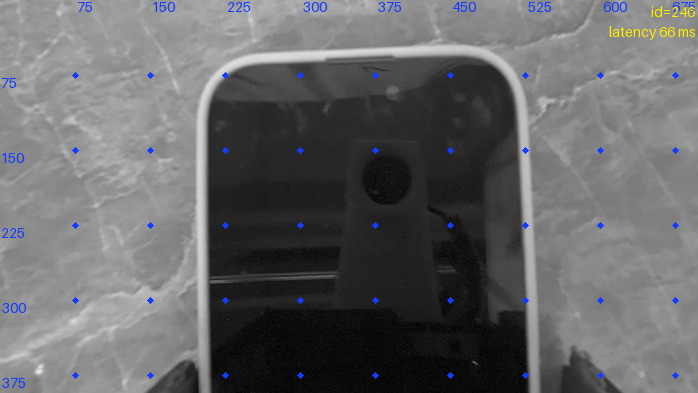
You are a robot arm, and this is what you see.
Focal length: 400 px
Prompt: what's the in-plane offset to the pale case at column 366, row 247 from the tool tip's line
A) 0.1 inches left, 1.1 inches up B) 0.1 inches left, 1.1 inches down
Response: A) 0.1 inches left, 1.1 inches up

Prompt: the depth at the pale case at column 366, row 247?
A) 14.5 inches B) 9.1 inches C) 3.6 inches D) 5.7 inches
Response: C) 3.6 inches

